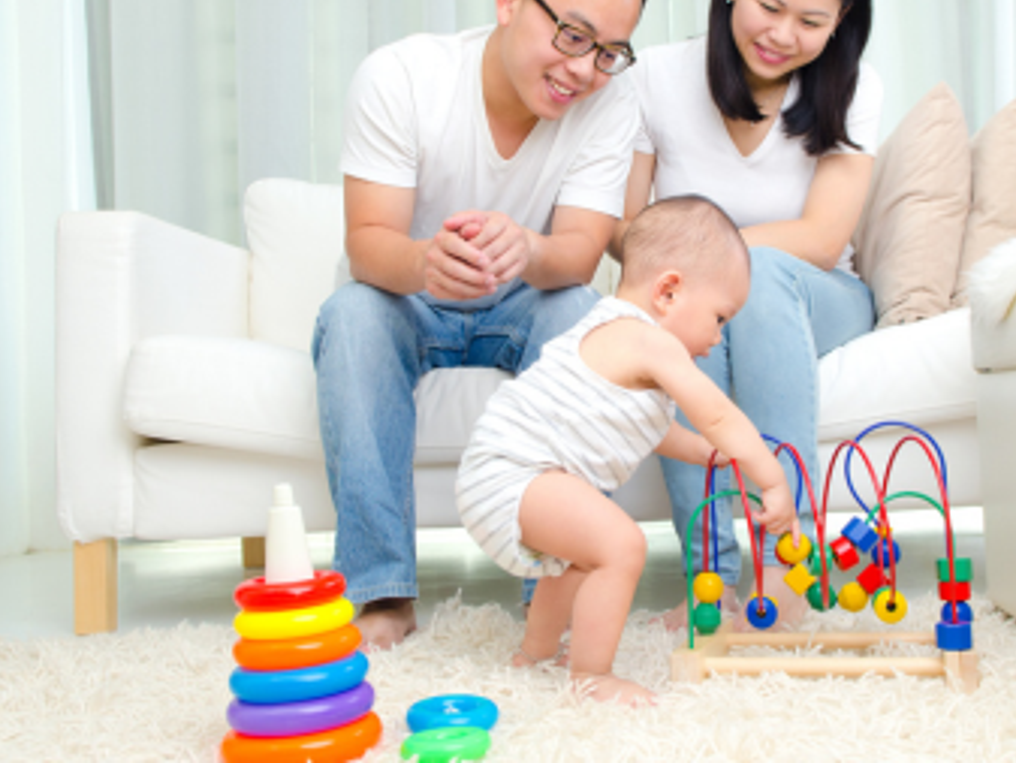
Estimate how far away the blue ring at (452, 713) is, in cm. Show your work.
Opposite edges: (406, 715), (499, 712)
True span ≈ 9.1 cm
Span in the image = sqrt((499 - 406)^2 + (715 - 712)^2) = 93 px
Focal length ≈ 1070 px
Distance from the camera = focal length * true span / span in the image = 1070 * 9.1 / 93 = 104.7 cm
